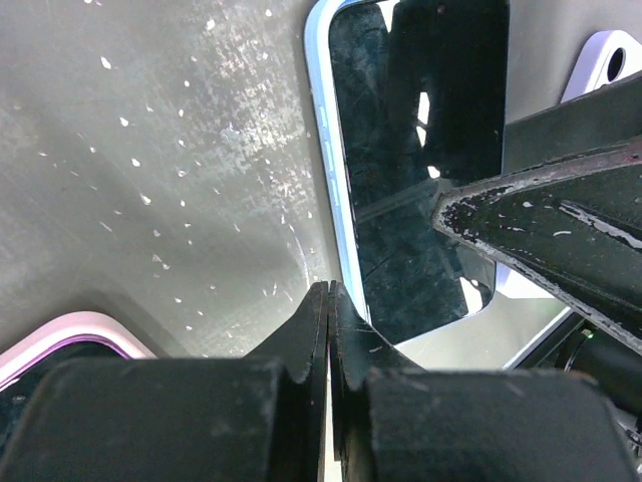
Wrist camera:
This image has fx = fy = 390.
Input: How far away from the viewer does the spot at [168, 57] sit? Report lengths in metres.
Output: 0.111 m
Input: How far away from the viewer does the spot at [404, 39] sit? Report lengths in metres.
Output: 0.137 m
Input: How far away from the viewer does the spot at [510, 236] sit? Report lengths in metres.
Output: 0.116 m
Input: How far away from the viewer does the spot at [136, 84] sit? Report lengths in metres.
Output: 0.109 m
